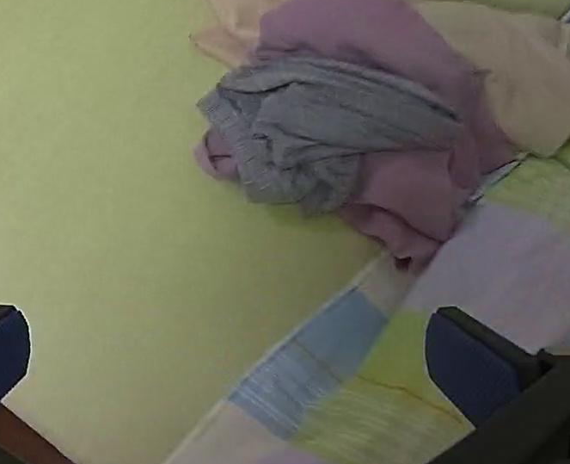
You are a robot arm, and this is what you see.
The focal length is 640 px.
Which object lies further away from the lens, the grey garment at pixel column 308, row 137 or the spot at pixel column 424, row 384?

grey garment at pixel column 308, row 137

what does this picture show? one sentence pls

A gripper's view of a pale yellow-green surface with a heap of grey, purple and cream fabric at the top and a patchwork-patterned cloth at the lower right.

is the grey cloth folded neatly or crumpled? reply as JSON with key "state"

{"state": "crumpled"}

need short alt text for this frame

Rumpled cloth items piled on a pale green surface beside a patterned cloth, seen past gripper fingers.

